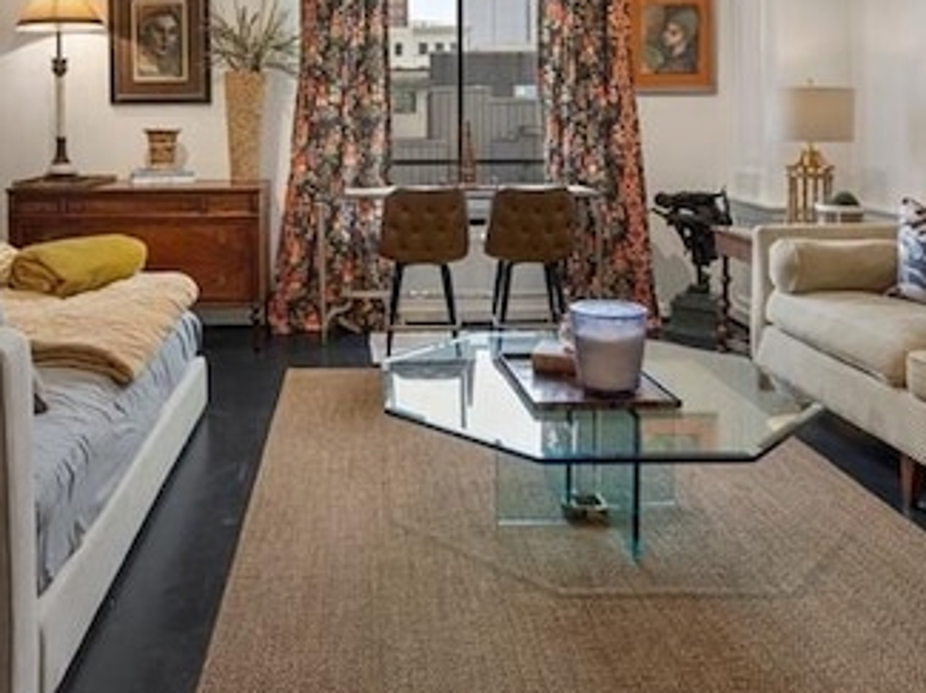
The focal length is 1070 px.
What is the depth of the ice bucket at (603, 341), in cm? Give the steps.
Edge pixels: (608, 298), (608, 396)
True span ≈ 27.0 cm
Apparent span = 396 - 298 = 98 px
Distance from the camera = focal length * true span / apparent span = 1070 * 27.0 / 98 = 294.8 cm
